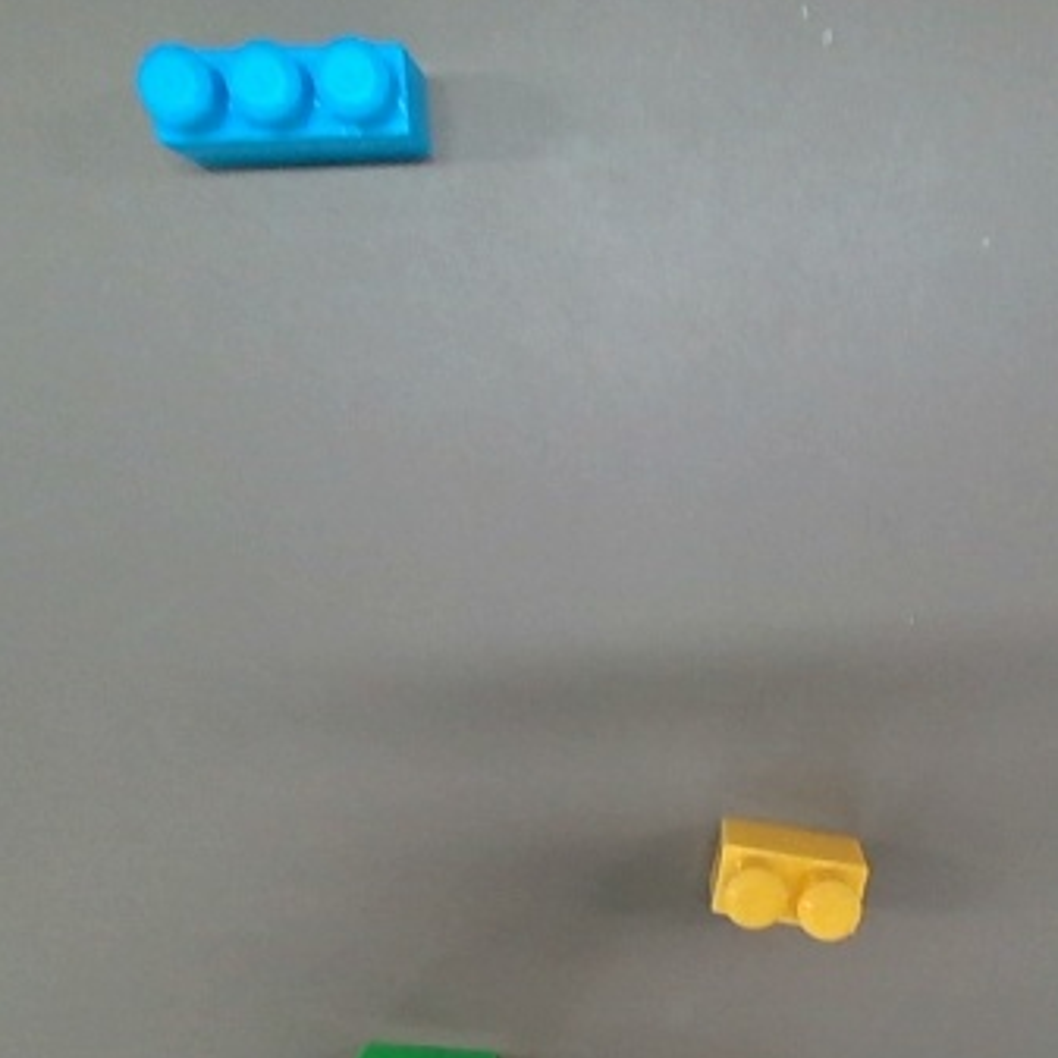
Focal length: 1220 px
**In a horizontally mirrored copy of this shot, the yellow block located at (798, 877) sits on which side of the blue brick located at (262, 102), right or left?**
left

**To bring the yellow block located at (798, 877) toward the blue brick located at (262, 102), should the gripper drag it rightward in the image?**
no

